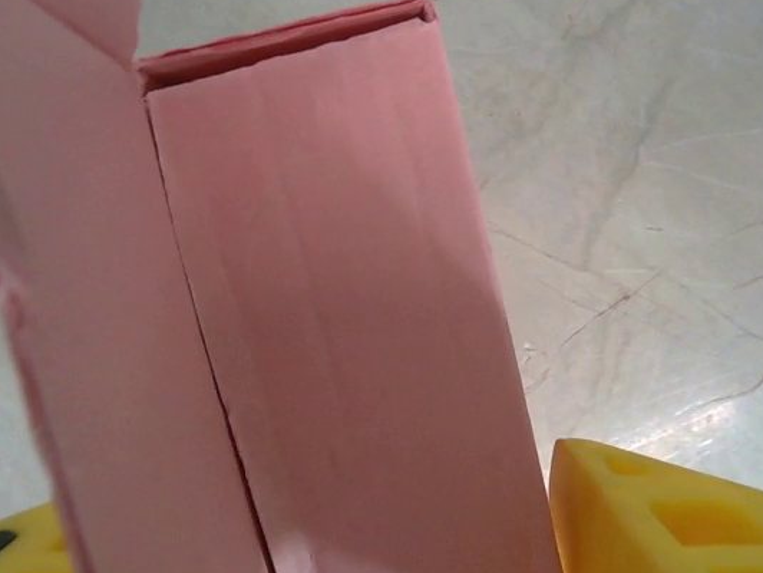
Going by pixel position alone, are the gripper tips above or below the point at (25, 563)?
In the photo, the gripper tips are above the point at (25, 563).
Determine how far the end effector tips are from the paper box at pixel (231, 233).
The paper box at pixel (231, 233) is 4.9cm away.
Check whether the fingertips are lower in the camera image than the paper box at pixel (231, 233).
Yes.
